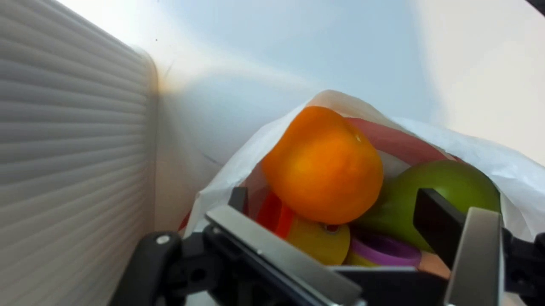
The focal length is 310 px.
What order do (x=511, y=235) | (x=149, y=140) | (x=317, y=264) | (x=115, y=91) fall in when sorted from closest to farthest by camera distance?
(x=317, y=264) < (x=511, y=235) < (x=115, y=91) < (x=149, y=140)

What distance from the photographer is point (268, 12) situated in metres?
0.23

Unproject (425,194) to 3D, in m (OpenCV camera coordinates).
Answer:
(0.074, 0.019, 0.153)

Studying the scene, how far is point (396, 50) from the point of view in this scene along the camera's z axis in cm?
24.3

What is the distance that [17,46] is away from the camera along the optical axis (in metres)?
0.10

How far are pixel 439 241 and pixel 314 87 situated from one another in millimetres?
141

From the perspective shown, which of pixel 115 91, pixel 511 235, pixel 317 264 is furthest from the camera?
pixel 115 91

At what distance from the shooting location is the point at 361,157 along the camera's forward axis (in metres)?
0.17

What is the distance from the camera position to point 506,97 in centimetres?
25.4

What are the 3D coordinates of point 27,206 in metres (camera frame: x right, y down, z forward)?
(-0.081, 0.017, 0.103)

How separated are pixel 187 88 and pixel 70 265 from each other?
14.0 cm

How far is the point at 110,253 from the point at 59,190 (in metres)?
0.06

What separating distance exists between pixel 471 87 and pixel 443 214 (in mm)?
163

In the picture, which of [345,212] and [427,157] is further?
[427,157]

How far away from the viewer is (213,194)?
0.537ft

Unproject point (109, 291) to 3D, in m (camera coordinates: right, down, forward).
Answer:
(-0.087, 0.073, 0.166)

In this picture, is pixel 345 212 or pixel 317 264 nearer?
pixel 317 264

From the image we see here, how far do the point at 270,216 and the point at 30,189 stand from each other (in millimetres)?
137

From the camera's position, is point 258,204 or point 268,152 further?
point 258,204

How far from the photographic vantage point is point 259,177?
0.778 feet

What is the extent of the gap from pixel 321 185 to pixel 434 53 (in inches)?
6.33

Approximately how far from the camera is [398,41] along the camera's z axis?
0.24 meters

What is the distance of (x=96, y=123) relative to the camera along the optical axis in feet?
0.48
